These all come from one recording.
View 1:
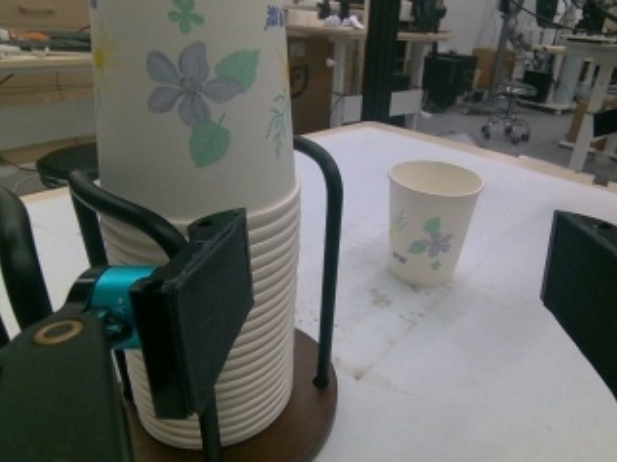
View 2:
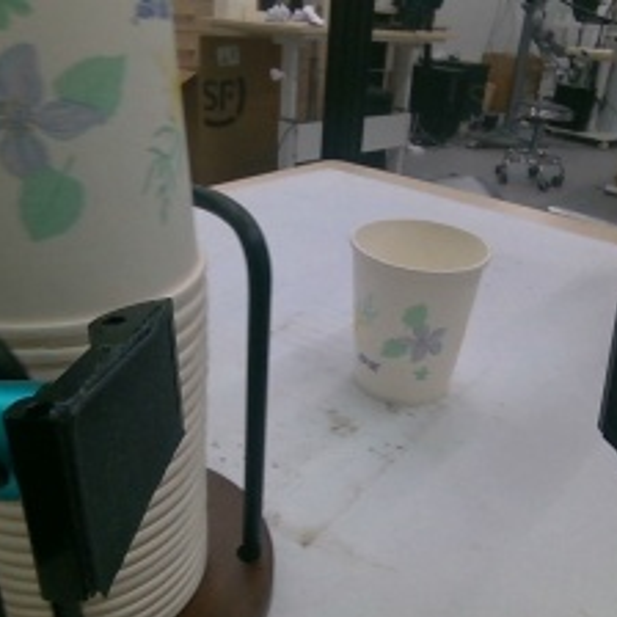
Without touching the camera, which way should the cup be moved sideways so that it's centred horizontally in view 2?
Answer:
Left
